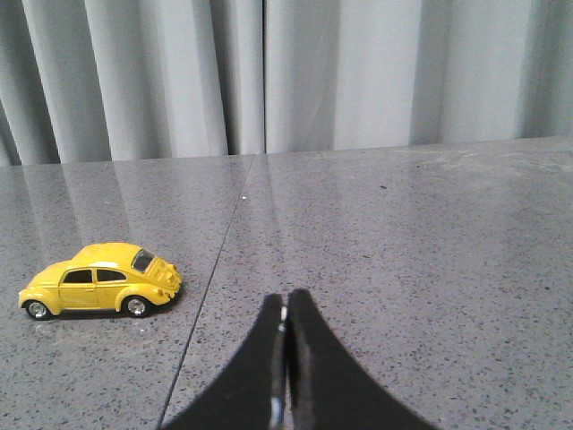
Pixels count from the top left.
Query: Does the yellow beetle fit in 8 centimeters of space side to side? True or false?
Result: True
